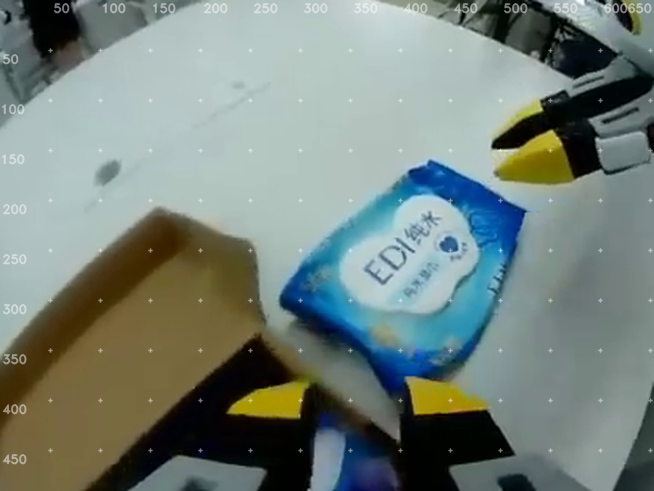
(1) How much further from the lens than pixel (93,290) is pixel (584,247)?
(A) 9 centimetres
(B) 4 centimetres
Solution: B
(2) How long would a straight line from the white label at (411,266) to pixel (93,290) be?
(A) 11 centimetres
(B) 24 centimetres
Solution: B
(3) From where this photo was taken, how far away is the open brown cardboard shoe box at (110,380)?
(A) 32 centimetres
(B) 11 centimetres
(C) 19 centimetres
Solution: C
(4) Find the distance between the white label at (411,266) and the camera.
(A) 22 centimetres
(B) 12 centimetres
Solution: A
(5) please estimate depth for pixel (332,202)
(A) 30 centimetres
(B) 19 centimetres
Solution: A
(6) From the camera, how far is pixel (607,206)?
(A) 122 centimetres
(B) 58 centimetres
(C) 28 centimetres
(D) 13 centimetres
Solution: C
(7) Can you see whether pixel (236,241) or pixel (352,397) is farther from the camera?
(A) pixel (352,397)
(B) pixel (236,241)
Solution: A
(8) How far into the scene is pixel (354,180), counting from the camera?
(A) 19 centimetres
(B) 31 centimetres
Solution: B
